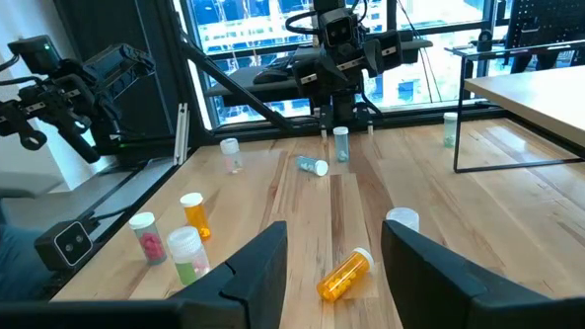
In the left-right direction, the white cap located at [143, 218] is displaced from the claw by 0.203 metres left.
The orange bottle located at [191, 202] lies to the gripper's left.
Only counting the approach direction, the orange bottle located at [191, 202] is forward of the fingertip plane by 0.267 metres.
